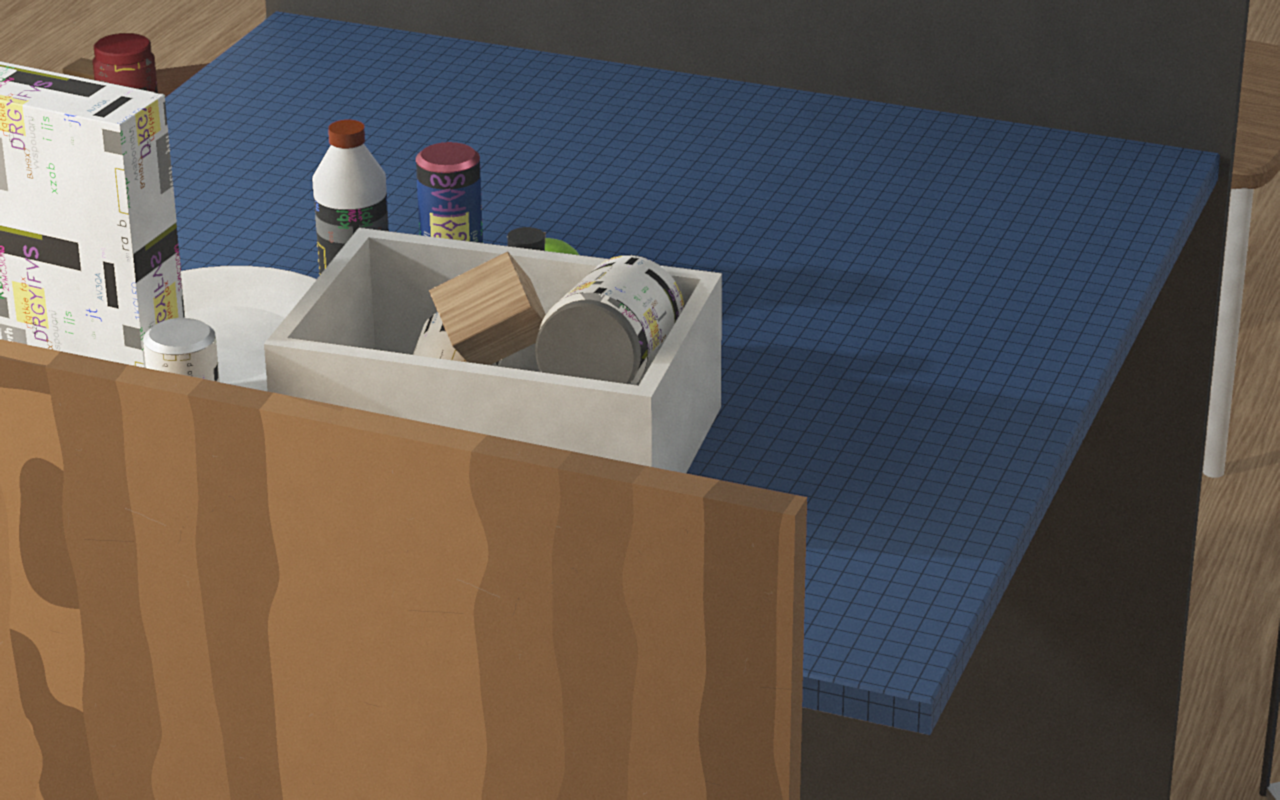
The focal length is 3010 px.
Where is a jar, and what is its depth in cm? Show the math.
Position in the image: (610, 322)
Edges: (563, 297), (657, 352)
Span in pixels = √((657 − 563)² + (352 − 297)²) = 109 px
True span ≈ 8.1 cm
Depth = focal length × true span / span in pixels = 3010 × 8.1 / 109 = 223.7 cm
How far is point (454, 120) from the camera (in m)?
2.877
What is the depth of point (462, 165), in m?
2.481
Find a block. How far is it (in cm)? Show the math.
Position in the image: (490, 310)
Edges: (447, 333), (535, 290)
Span in pixels = √((535 − 447)² + (333 − 290)²) = 98 px
True span ≈ 7.3 cm
Depth = focal length × true span / span in pixels = 3010 × 7.3 / 98 = 224.2 cm
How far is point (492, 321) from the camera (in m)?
2.242
